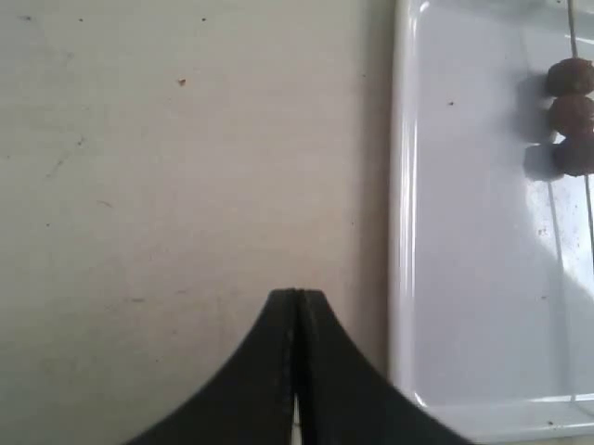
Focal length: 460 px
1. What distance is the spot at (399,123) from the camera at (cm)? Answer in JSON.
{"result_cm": 25.1}
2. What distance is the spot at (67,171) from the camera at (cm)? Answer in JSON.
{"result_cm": 20.4}
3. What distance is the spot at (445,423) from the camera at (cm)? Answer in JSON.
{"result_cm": 24.4}
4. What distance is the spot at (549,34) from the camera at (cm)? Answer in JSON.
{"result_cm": 29.4}
